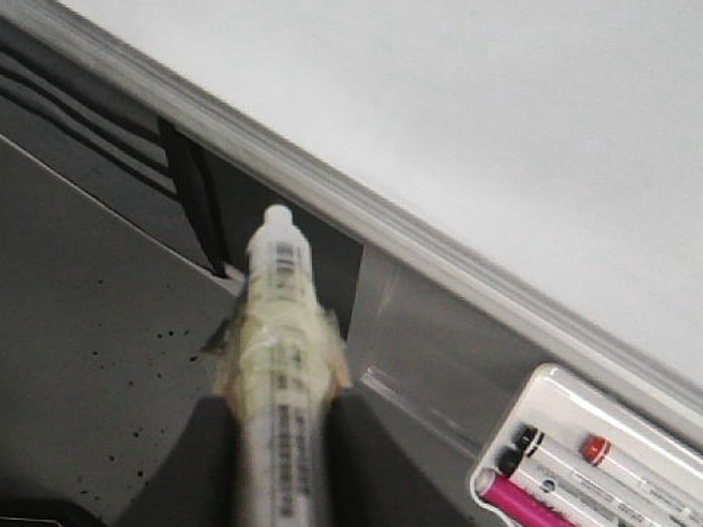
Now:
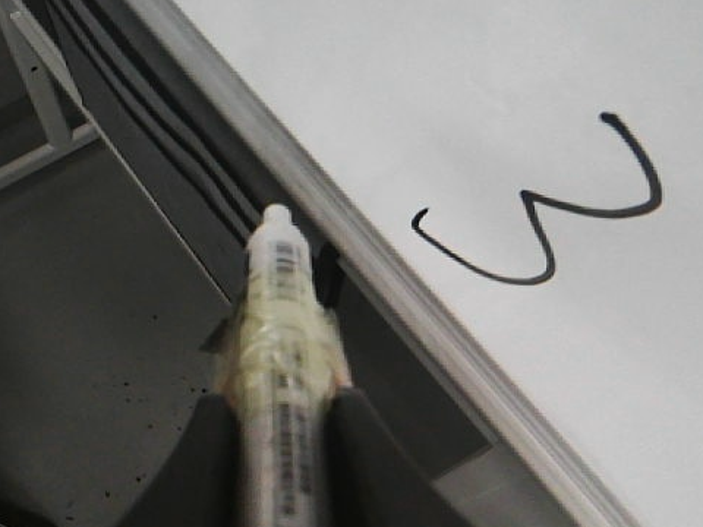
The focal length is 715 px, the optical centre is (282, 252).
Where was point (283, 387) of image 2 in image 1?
moved
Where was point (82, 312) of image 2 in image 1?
[30, 300]
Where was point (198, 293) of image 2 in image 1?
[135, 245]
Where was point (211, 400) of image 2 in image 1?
on the gripper
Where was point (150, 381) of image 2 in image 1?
[117, 342]
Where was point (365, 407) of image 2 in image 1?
on the gripper
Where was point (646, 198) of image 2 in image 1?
out of view
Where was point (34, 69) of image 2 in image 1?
out of view
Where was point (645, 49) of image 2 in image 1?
out of view
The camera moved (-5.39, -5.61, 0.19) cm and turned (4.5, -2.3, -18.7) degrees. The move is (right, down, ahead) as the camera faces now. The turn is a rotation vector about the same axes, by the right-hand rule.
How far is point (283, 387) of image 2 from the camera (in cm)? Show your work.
Match in image 1: it moved, so can't triangulate
Depth ≈ 11.0 cm
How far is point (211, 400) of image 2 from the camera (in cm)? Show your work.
Match in image 1: it moves with the camera, so can't triangulate
Depth ≈ 11.1 cm
